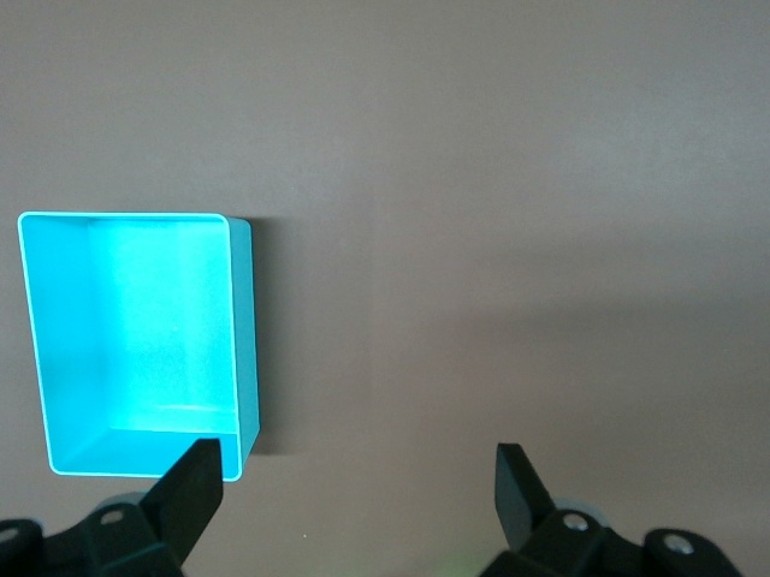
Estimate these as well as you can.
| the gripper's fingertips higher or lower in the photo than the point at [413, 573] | higher |
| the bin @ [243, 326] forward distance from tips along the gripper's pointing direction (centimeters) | 41.6 |
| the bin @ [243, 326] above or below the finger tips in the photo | above |
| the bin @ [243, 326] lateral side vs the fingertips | left |
